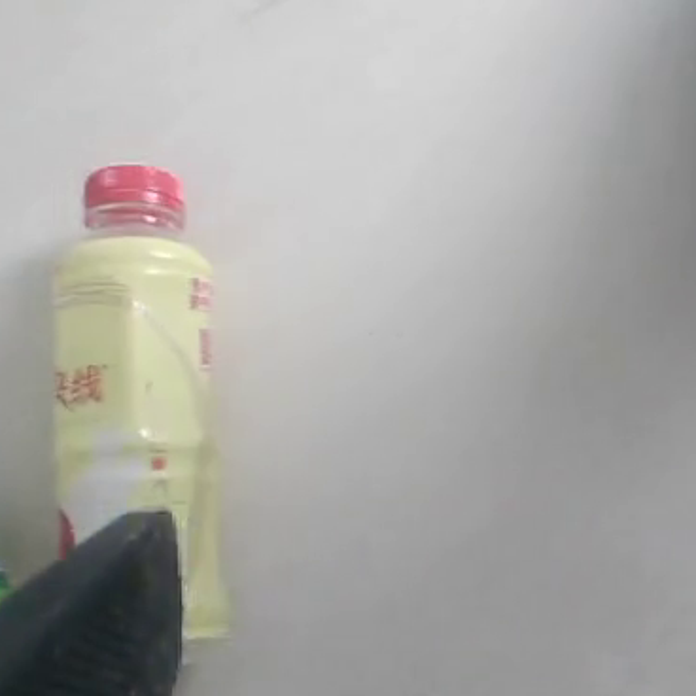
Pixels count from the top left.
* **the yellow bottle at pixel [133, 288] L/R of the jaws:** Left.
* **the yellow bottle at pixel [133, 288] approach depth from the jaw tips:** 24.2 cm.
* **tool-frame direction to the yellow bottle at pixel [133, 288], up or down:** Down.
